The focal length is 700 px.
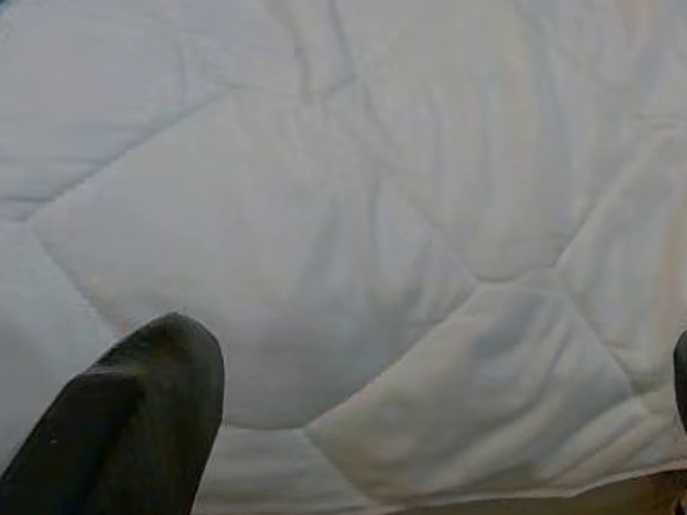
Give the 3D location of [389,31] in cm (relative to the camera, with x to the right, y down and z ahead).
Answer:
(2.0, -9.3, 29.3)

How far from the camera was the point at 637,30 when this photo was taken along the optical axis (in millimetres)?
324

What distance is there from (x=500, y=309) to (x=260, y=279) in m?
0.090

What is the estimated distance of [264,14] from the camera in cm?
28.5

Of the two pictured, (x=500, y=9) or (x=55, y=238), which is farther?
(x=500, y=9)

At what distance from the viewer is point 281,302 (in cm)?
23.9

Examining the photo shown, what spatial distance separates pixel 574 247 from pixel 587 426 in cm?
7.5

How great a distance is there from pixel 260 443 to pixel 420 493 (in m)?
0.071

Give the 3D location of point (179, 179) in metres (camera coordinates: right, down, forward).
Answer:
(-0.055, -0.026, 0.243)

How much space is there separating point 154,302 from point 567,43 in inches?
8.28

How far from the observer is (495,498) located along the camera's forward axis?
0.966 feet

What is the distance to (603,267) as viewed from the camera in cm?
27.4

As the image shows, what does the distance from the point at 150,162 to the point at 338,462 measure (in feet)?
0.412

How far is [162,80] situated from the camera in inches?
10.17

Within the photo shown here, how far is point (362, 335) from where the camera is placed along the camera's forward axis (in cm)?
24.5

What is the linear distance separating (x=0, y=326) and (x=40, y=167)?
0.053 m

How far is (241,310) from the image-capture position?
0.778 feet

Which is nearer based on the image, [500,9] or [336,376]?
[336,376]

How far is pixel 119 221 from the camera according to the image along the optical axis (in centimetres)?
23.6

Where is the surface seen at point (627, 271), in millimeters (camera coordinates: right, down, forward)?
(115, 6, 276)
